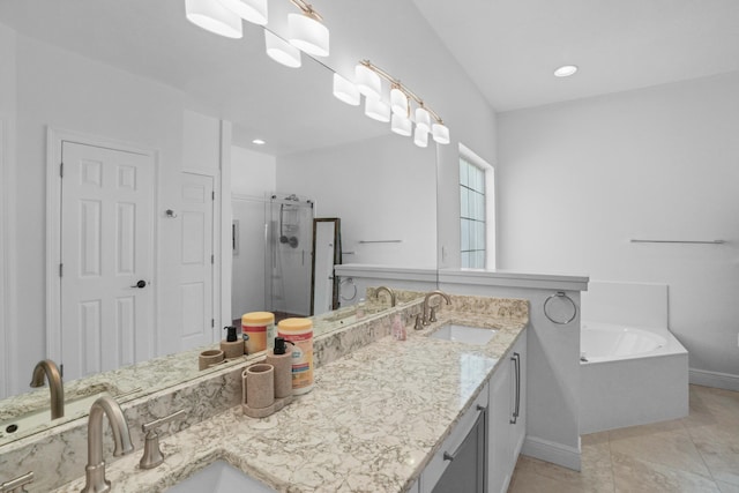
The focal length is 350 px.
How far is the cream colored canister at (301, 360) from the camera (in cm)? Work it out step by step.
Endpoints: (294, 317), (298, 394)
Actual span ≈ 23.8 cm
Span in pixels = √((298 - 294)² + (394 - 317)²) = 77 px
Depth = focal length · actual span / span in pixels = 350 · 23.8 / 77 = 108.2 cm
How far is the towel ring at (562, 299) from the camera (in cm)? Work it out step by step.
Endpoints: (542, 308), (578, 308)
Actual span ≈ 20.0 cm
Span in pixels = 578 - 542 = 36 px
Depth = focal length · actual span / span in pixels = 350 · 20.0 / 36 = 194.4 cm
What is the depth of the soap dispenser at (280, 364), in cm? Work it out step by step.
Endpoints: (278, 336), (279, 399)
Actual span ≈ 17.8 cm
Span in pixels = √((279 - 278)² + (399 - 336)²) = 63 px
Depth = focal length · actual span / span in pixels = 350 · 17.8 / 63 = 98.9 cm
